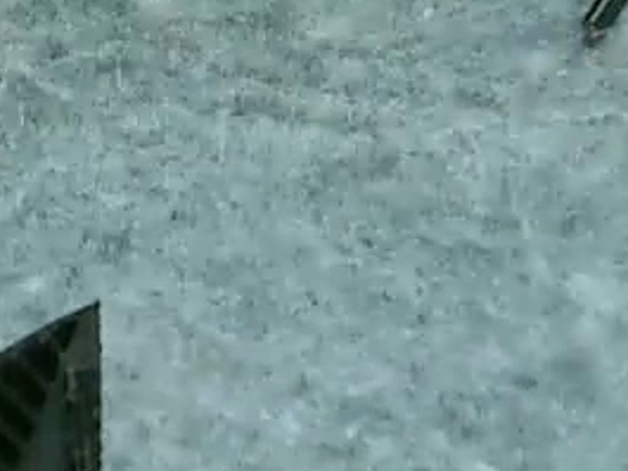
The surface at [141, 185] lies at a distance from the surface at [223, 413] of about 1.4 inches.
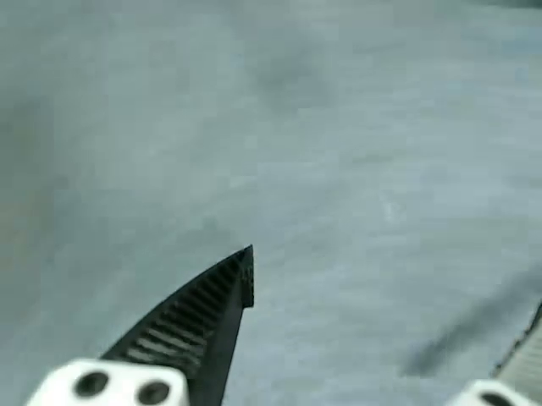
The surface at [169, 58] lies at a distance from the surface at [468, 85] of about 4.7 inches.
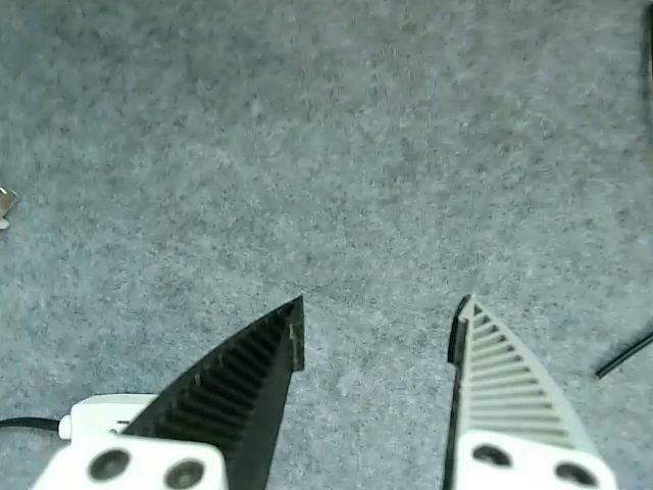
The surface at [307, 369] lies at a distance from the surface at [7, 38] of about 8.8 inches.
